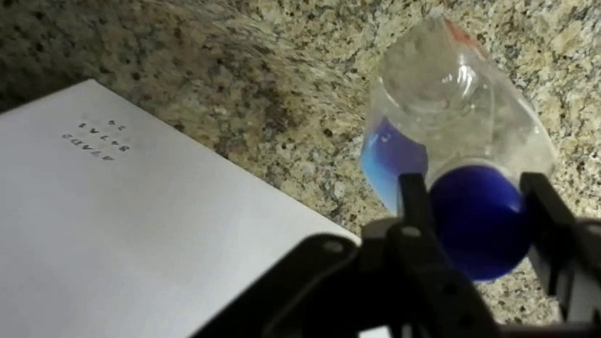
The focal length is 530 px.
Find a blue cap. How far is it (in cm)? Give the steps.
Pixel: (478, 202)
Opposite edges: (470, 165), (492, 279)
Apparent size = √((492 - 470)² + (279 - 165)²) = 116 px
Real size ≈ 3.4 cm
Distance from the camera = focal length · real size / apparent size = 530 · 3.4 / 116 = 15.5 cm
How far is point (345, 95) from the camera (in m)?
0.462
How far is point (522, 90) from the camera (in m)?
0.482
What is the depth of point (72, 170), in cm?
32.8
